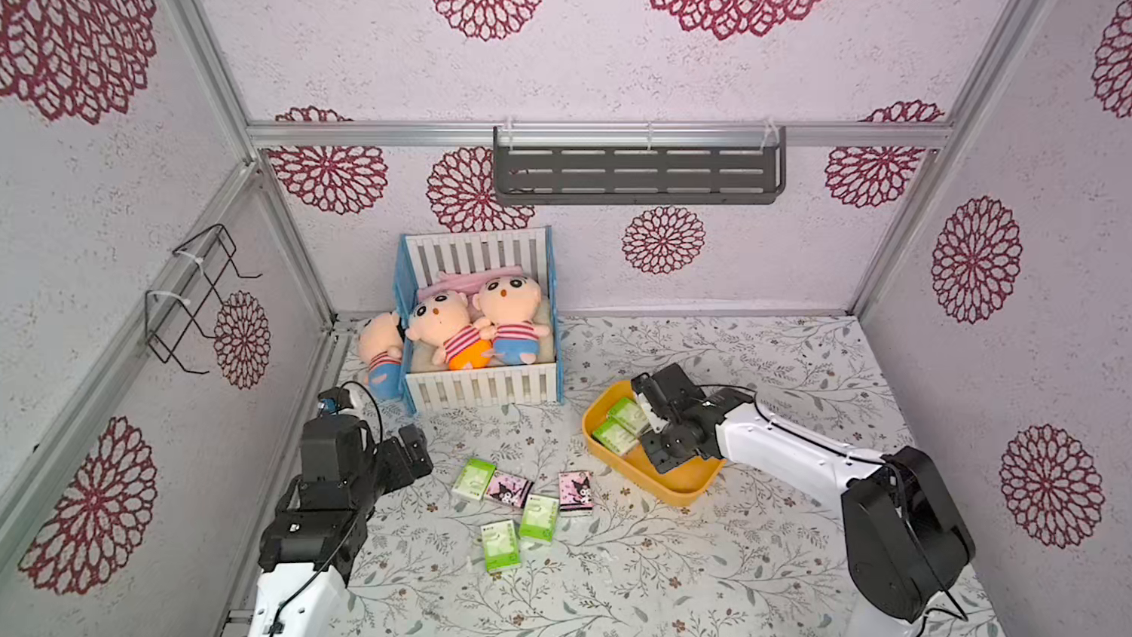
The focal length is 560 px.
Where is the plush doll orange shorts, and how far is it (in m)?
(445, 323), 1.037 m
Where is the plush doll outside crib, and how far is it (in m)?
(379, 335), 1.086 m
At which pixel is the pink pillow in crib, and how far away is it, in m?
(466, 282), 1.152 m
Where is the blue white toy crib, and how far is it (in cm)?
(476, 309), 107.0 cm
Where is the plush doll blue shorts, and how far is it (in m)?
(509, 307), 1.049 m
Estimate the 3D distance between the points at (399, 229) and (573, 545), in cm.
69.3
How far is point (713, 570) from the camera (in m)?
0.89
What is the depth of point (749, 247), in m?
1.17
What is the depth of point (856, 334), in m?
1.21
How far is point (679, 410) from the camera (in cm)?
73.2
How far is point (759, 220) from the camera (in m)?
1.12
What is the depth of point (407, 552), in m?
0.90
